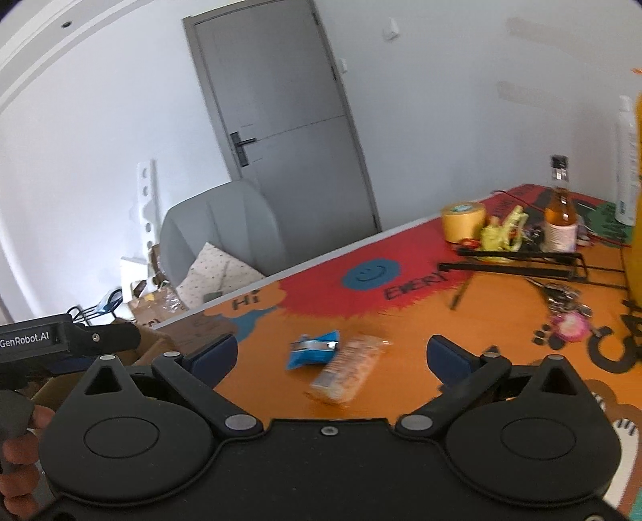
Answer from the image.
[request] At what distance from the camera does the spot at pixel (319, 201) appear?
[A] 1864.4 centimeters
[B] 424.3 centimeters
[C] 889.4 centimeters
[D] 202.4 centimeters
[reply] [D] 202.4 centimeters
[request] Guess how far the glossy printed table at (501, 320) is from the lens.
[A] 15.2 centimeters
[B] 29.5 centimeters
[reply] [B] 29.5 centimeters
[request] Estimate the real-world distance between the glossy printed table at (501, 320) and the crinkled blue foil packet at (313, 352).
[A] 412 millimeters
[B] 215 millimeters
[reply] [B] 215 millimeters
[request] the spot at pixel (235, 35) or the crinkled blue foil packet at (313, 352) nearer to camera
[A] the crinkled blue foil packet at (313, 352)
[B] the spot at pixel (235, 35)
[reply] [A] the crinkled blue foil packet at (313, 352)
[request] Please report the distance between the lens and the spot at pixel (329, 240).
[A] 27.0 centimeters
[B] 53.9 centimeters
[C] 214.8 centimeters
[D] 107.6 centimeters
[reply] [C] 214.8 centimeters
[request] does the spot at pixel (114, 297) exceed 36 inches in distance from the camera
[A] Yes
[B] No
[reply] [A] Yes
